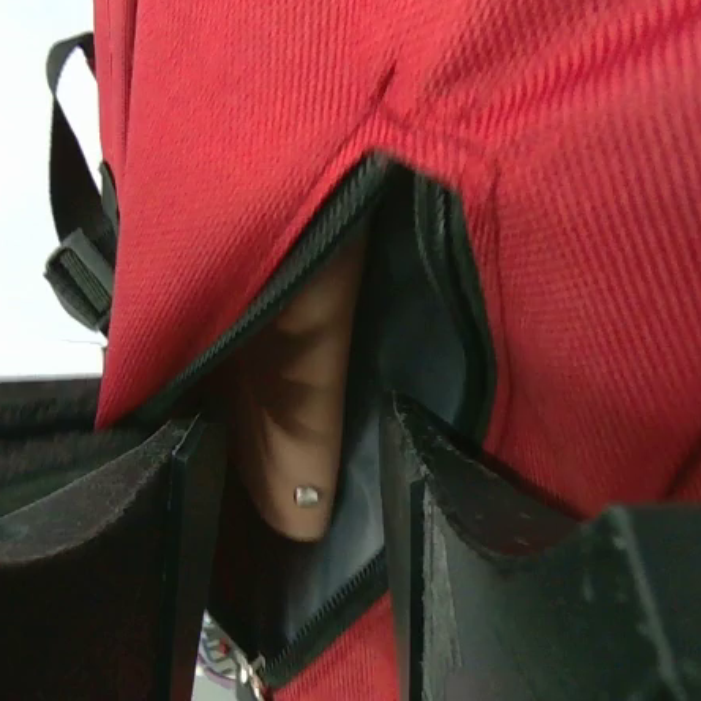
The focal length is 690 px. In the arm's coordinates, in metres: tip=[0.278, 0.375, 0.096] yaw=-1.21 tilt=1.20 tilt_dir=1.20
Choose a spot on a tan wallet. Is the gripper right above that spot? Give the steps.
Tan wallet: pixel (303, 393)
Spot straight below the gripper: (301, 410)
Error right in the image ≈ 0.011 m
Error up in the image ≈ 0.007 m
Image right, in the arm's axes = (cos(yaw), sin(yaw)) = (cos(-1.21), sin(-1.21)) = (0.353, -0.936)
Image up, in the arm's axes = (-sin(yaw), cos(yaw)) = (0.936, 0.353)
Move = error right × image right + error up × image up = 0.011 × (0.353, -0.936) + 0.007 × (0.936, 0.353) = (0.010, -0.008) m
Target = tip + move = (0.278, 0.375) + (0.010, -0.008) = (0.288, 0.367) m
Distance to move = √(0.010² + (-0.008)²) = 0.013 m
Lined up (within 0.02 m)? 0.013 < 0.02, so yes
